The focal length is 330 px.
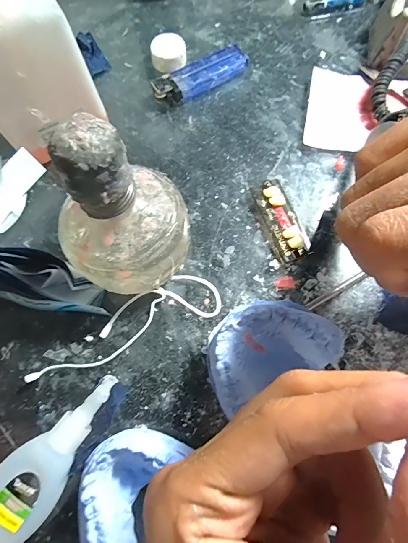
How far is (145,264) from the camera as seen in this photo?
0.603 feet

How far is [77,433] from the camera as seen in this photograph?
0.584 ft

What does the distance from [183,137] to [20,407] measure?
0.217 meters

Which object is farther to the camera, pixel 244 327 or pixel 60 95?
pixel 60 95

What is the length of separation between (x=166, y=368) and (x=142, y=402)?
0.075 ft

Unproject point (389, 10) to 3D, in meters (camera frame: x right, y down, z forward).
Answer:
(0.145, -0.205, 0.261)

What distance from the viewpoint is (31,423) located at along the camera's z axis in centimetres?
19.5

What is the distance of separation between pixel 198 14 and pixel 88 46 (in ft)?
0.349

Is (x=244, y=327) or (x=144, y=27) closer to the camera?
(x=244, y=327)

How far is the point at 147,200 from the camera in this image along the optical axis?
7.29 inches

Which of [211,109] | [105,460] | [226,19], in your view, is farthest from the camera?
[226,19]

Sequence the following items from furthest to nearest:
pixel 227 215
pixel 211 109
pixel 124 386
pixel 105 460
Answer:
pixel 211 109
pixel 227 215
pixel 124 386
pixel 105 460

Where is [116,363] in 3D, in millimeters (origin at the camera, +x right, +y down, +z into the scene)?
(-54, 56, 205)

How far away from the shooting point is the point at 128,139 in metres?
0.263

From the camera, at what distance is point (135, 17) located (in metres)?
0.308

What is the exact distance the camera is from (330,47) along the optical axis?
11.38 inches

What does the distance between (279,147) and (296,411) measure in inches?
8.64

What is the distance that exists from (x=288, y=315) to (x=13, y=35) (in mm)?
206

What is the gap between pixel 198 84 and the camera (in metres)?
0.265

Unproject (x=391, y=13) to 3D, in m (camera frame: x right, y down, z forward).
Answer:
(0.146, -0.201, 0.260)

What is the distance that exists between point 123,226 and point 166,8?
10.31 inches

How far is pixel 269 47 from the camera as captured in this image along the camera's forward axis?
29.2 centimetres

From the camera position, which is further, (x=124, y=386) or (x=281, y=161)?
(x=281, y=161)
